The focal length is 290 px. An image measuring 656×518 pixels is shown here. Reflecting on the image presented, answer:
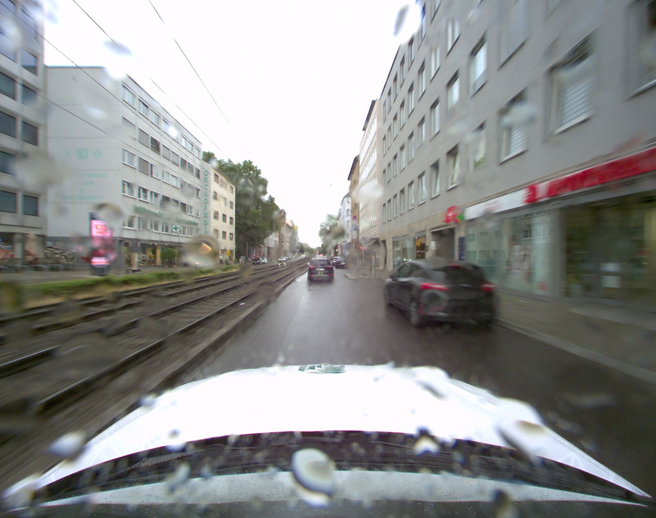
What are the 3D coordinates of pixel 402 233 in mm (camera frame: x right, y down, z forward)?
(5623, -1942, 22057)

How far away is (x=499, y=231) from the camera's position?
10.1m

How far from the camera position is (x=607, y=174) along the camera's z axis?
246 inches

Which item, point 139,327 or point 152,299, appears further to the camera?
point 152,299

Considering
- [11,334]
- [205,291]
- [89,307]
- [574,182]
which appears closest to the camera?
[11,334]

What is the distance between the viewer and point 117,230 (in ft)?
89.7

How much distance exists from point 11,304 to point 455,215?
15.4m

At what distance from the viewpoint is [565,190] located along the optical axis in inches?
284

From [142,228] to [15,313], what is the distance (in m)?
28.7

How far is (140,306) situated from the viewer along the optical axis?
353 inches

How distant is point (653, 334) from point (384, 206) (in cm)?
2474

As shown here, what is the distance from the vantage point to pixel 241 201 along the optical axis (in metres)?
74.9

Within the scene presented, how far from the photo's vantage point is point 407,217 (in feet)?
68.0

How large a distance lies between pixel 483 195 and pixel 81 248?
34.3 metres

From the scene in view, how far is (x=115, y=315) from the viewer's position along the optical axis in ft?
25.2

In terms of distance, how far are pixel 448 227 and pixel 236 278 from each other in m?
15.4

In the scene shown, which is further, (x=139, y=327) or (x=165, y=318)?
(x=165, y=318)

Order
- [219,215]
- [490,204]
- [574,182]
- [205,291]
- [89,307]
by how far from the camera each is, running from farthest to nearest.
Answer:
[219,215]
[205,291]
[490,204]
[89,307]
[574,182]

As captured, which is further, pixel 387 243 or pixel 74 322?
pixel 387 243

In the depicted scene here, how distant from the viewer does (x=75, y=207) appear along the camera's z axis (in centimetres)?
2723

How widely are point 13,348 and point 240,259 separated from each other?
60.9 m

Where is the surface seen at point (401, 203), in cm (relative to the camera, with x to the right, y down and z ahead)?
(576, -434, 2272)

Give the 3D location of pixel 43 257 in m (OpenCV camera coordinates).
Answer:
(-28.16, -0.16, 27.27)
